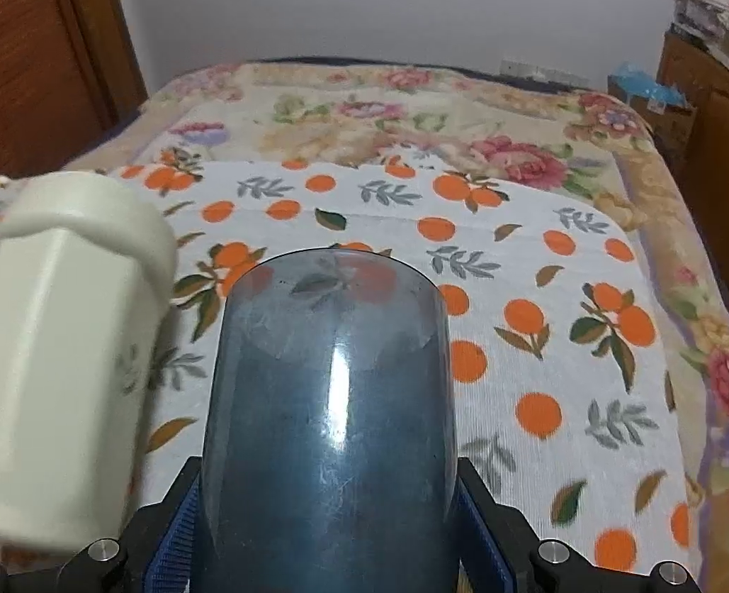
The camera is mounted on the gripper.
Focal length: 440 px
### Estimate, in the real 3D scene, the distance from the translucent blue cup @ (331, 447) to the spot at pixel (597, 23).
217.8 centimeters.

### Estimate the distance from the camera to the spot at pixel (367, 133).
86.2 centimeters.

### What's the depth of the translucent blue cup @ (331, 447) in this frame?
8.2 centimeters.

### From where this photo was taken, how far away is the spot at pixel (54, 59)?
82.9 centimeters.

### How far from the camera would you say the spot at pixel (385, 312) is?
10.0 centimeters.

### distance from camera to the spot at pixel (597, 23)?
147.8 centimeters.

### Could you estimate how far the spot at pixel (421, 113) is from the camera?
94.6 centimeters.

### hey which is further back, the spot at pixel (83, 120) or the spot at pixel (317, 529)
The spot at pixel (83, 120).

